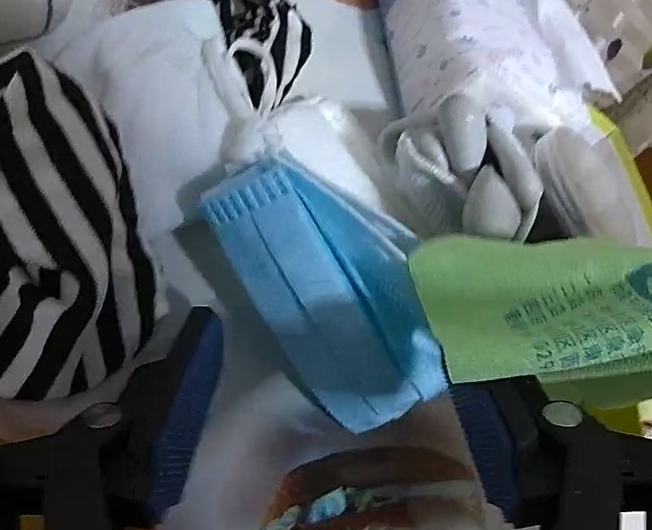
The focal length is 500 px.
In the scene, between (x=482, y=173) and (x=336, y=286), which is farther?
(x=482, y=173)

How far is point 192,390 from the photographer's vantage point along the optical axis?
9.8 cm

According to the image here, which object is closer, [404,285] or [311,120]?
[404,285]

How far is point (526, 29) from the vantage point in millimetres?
217

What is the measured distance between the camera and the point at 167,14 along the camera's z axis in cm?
12.3

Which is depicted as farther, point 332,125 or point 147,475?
point 332,125

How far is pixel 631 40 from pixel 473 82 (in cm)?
82.5

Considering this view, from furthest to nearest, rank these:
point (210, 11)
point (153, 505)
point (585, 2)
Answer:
point (585, 2) → point (210, 11) → point (153, 505)

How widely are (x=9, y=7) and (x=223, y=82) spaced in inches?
2.72

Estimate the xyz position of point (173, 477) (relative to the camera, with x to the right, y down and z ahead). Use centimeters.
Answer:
(-2.7, 3.9, 8.2)

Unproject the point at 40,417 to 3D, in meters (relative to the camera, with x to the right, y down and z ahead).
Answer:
(-0.068, 0.039, 0.103)

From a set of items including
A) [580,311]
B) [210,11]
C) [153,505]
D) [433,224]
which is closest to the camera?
[153,505]

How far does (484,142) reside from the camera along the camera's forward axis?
151 mm

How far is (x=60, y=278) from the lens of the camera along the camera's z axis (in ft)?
0.285

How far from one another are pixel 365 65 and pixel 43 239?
0.198 metres

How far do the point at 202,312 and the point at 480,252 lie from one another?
0.066 meters

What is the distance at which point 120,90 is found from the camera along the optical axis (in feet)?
0.367

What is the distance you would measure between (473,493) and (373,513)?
0.157 ft

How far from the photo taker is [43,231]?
0.084 meters

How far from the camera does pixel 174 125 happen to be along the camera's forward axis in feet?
0.382

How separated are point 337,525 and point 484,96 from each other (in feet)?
0.578

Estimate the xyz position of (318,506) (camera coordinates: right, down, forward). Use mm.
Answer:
(-2, 72, 135)

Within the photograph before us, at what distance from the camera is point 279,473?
0.438 feet
